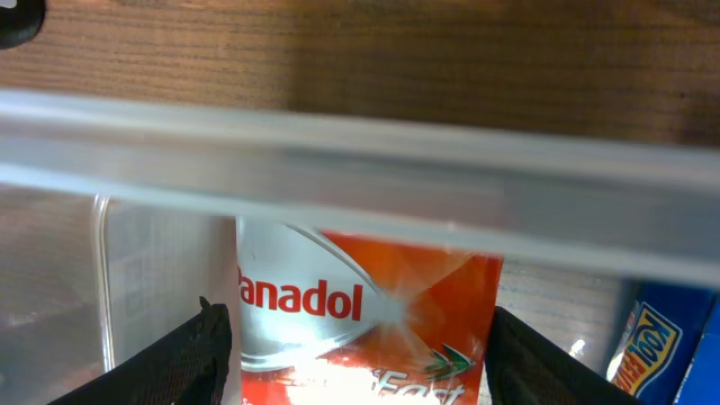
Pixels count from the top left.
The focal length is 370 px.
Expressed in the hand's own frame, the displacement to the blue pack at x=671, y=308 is eight centimetres right, one centimetre up and zero centimetres forward.
